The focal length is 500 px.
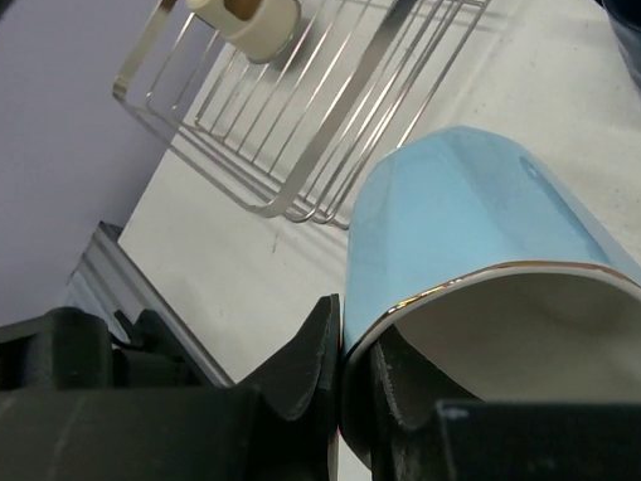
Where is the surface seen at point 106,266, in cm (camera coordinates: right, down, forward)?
(-26.4, 3.2, 63.0)

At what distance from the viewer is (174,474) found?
0.031 meters

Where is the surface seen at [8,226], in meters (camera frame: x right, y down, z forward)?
(-0.367, -0.017, 0.605)

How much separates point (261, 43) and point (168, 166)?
8.50 inches

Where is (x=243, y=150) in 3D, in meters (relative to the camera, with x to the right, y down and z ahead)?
(-0.080, -0.095, 0.528)

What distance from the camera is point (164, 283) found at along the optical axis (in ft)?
1.798

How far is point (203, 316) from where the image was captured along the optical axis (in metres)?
0.489

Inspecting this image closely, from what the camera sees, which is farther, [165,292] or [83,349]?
[165,292]

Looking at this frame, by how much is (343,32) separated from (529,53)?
20.1cm

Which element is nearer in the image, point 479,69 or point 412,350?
point 412,350

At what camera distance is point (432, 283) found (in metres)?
0.100

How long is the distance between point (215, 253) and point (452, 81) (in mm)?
280

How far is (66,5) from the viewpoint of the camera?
21.49 inches

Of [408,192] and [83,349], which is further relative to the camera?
[83,349]

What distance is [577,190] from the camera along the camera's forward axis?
29.4 cm

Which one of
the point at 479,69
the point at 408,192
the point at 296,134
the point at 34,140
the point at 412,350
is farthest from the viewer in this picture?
the point at 34,140

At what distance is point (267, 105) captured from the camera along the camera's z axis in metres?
0.526

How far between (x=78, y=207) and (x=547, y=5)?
57.2 centimetres

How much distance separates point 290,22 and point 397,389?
465 millimetres

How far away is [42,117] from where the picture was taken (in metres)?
0.578

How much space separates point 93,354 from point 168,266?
17.8 centimetres

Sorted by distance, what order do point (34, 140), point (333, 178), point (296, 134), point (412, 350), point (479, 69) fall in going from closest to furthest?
point (412, 350) < point (479, 69) < point (333, 178) < point (296, 134) < point (34, 140)

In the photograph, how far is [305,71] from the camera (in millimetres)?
500
